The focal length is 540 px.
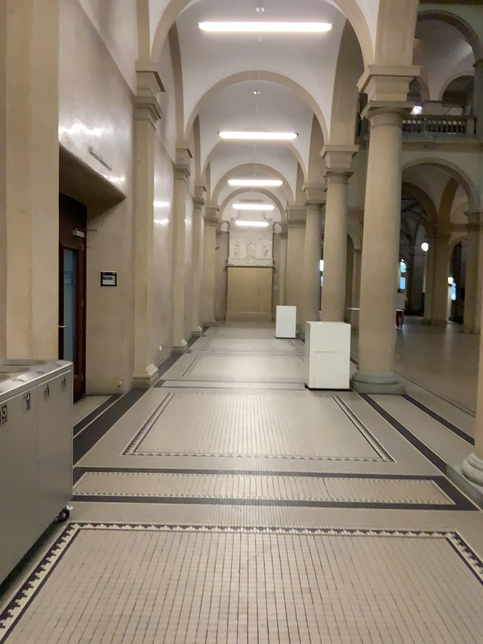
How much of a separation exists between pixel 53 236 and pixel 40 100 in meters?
0.97

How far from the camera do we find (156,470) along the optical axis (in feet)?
14.4

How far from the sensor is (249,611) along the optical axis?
97.6 inches

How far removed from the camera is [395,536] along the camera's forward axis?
3.28 m

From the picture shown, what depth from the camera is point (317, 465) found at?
179 inches

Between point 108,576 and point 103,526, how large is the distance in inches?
24.0

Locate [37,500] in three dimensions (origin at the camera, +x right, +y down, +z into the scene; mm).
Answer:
(-1110, 978, 2902)

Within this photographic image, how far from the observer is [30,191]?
3.70m

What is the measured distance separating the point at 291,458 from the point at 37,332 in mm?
2379

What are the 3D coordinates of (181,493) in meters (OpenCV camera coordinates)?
(-0.45, 1.27, 3.92)

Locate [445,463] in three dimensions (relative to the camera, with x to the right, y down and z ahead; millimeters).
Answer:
(1729, 1218, 4566)

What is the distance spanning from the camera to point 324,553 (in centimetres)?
304

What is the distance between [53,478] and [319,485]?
197 centimetres

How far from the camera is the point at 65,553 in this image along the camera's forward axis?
2.97m

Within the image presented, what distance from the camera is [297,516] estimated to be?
3.55 metres

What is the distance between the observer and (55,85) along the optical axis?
3990 mm

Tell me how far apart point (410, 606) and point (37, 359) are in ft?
8.32
